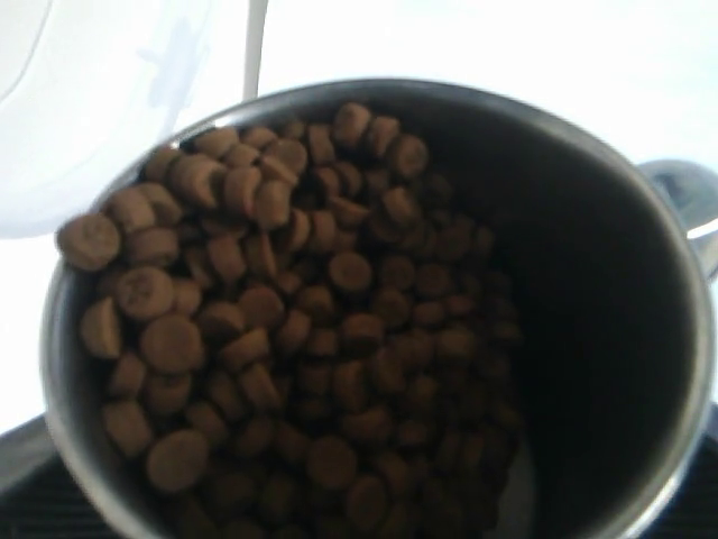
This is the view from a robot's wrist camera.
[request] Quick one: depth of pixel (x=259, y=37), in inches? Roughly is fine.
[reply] 15 in from the camera.
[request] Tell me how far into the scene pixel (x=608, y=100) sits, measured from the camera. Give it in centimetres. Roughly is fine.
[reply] Somewhere near 29 cm.
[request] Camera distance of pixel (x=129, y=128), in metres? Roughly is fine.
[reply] I'd say 0.32 m.
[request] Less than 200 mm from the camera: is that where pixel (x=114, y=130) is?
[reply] No
